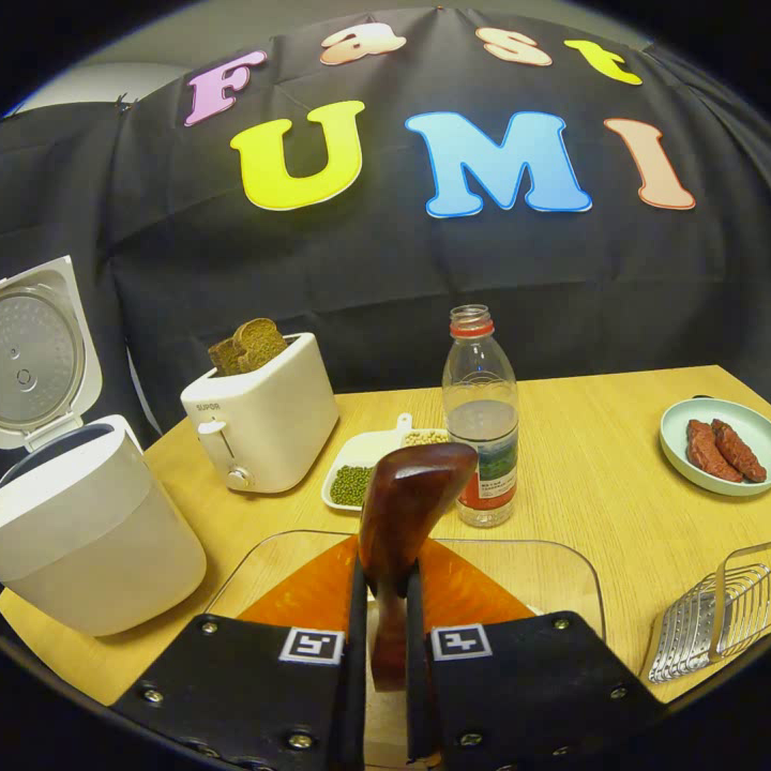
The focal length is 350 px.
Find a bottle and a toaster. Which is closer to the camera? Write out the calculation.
Bottle: pixel (478, 376), depth ≈ 24.4 cm
Toaster: pixel (263, 413), depth ≈ 36.3 cm
Comparison: 24.4 < 36.3
Answer: bottle
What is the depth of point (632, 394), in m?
0.46
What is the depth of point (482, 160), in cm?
54.6
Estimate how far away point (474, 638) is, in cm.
6.1
